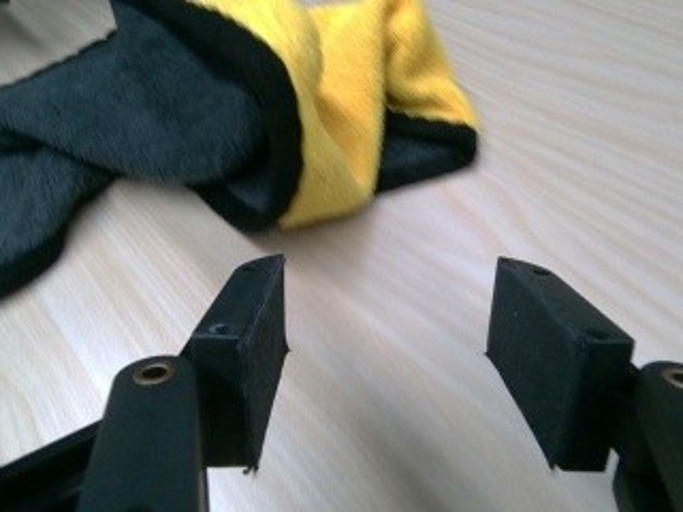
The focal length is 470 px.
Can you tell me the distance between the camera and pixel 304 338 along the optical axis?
0.158 meters

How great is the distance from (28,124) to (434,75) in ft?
0.608

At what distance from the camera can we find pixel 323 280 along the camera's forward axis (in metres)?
0.170

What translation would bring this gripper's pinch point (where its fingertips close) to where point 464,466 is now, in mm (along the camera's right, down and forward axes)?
(26, 54, 19)

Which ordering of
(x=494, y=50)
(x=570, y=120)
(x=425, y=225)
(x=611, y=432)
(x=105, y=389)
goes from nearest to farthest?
(x=611, y=432) < (x=105, y=389) < (x=425, y=225) < (x=570, y=120) < (x=494, y=50)

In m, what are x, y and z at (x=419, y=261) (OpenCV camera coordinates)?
(0.029, 0.002, 0.171)

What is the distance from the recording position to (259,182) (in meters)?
0.193

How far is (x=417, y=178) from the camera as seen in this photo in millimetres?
193

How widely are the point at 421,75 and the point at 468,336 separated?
0.390 feet

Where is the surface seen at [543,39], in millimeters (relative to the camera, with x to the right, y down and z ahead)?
(104, -112, 238)

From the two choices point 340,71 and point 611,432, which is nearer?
point 611,432

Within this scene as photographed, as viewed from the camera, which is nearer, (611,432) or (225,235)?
(611,432)

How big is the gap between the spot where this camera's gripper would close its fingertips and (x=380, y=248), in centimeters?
6.4

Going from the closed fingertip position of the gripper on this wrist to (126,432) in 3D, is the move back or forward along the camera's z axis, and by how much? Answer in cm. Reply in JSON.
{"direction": "back", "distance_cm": 5.4}

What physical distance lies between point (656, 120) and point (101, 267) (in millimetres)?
240

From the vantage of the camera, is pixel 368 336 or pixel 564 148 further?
pixel 564 148

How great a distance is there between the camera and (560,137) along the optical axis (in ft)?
0.651

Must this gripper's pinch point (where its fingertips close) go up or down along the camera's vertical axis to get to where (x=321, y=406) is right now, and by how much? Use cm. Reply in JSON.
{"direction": "down", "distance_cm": 4.1}

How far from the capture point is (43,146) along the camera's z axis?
21.2 centimetres

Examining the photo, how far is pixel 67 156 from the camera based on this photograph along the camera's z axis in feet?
0.678

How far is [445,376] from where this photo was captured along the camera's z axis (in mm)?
147

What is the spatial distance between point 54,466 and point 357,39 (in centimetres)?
18.6

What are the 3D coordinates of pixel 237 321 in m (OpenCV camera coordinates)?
(-0.017, 0.011, 0.077)

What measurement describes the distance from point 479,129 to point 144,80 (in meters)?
0.156

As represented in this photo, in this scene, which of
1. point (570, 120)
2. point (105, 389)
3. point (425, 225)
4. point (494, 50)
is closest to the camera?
point (105, 389)

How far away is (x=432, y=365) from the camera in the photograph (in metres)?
0.149

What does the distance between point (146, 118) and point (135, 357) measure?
108 millimetres
